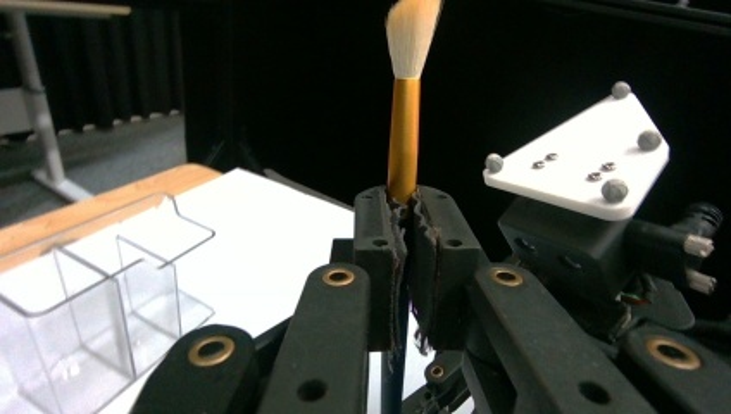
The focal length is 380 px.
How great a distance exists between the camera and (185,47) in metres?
1.280

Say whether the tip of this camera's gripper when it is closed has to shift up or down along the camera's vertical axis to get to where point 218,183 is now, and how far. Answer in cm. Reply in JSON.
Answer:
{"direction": "up", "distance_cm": 4.2}

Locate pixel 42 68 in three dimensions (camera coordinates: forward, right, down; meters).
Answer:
(1.771, -1.541, -0.664)

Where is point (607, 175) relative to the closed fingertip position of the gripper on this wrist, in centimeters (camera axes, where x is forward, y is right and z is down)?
(1.1, 7.2, -1.8)

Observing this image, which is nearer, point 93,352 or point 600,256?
point 600,256

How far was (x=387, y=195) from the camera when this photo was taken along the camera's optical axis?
106 mm

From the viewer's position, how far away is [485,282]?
0.233 ft

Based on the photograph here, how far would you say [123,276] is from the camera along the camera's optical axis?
0.746 ft

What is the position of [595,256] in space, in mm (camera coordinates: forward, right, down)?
(124, 77, 16)

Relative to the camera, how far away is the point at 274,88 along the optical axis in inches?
46.25

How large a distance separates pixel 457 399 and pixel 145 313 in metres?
0.218

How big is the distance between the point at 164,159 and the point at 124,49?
27.34 inches

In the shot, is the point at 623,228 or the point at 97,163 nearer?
the point at 623,228

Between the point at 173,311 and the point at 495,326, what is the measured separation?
11.15 inches

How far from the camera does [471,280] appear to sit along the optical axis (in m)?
0.078

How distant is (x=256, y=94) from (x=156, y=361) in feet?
3.611

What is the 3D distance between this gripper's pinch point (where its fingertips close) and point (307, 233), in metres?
0.370

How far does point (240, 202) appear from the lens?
1.661 feet

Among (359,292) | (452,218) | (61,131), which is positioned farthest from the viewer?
(61,131)

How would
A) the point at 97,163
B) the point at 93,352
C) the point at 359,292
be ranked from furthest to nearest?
the point at 97,163
the point at 93,352
the point at 359,292

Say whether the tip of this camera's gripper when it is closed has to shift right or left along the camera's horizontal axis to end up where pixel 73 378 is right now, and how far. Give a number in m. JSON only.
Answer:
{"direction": "left", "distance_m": 0.186}

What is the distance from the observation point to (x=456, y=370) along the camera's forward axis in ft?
0.495

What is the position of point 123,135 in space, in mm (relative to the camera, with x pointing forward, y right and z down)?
(2084, -1359, -404)

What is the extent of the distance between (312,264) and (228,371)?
0.373m

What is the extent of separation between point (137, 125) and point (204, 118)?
117.8 centimetres

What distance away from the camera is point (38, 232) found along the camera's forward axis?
0.419m

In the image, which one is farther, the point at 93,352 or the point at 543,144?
the point at 93,352
